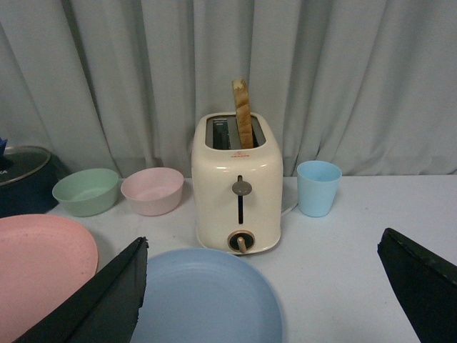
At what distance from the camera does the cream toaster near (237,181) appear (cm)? The depth is 35.1 centimeters.
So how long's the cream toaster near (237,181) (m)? That's around 0.196 meters.
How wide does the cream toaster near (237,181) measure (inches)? 4.8 inches
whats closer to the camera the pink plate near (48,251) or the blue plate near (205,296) The closer one is the blue plate.
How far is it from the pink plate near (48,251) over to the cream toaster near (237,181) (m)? approx 0.331 meters
